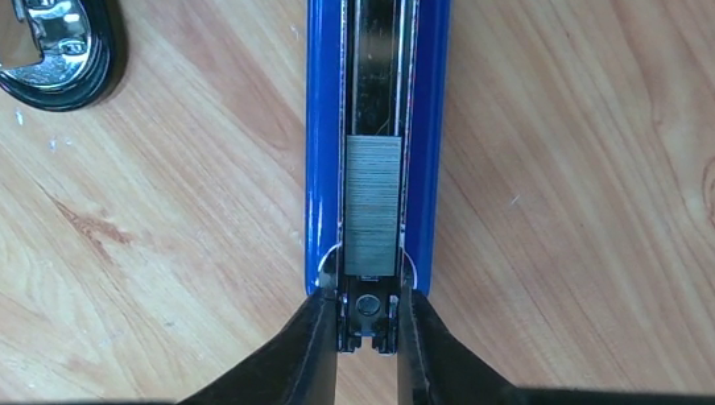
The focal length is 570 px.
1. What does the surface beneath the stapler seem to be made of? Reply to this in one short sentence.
It seems to be made of wood or a wood-look laminate.
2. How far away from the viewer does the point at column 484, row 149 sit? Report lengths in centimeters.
approximately 15.5 cm
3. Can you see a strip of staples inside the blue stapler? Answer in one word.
Yes
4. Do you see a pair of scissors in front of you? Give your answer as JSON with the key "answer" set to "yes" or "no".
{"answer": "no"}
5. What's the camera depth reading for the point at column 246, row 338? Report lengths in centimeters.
approximately 18.0 cm
